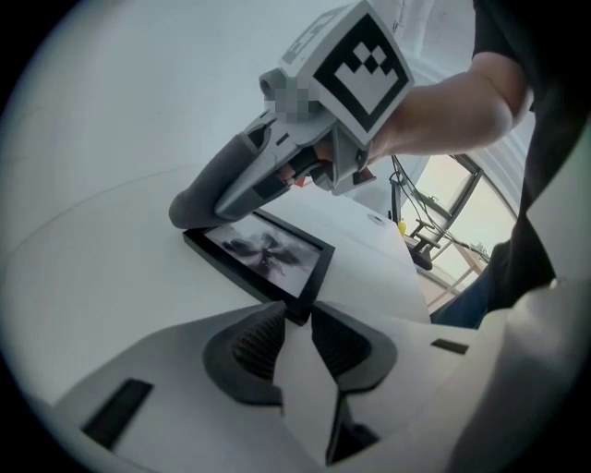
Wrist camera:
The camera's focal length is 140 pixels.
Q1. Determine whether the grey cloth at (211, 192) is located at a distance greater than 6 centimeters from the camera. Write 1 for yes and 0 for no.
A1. 1

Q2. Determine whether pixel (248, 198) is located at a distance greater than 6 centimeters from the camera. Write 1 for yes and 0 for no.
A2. 1

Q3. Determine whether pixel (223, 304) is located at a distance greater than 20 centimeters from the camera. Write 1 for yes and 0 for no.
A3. 0

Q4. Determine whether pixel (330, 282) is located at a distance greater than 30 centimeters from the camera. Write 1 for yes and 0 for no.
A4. 0

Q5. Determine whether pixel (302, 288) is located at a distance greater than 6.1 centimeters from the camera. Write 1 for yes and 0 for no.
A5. 1

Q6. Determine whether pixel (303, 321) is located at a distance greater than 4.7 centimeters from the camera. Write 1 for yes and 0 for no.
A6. 1

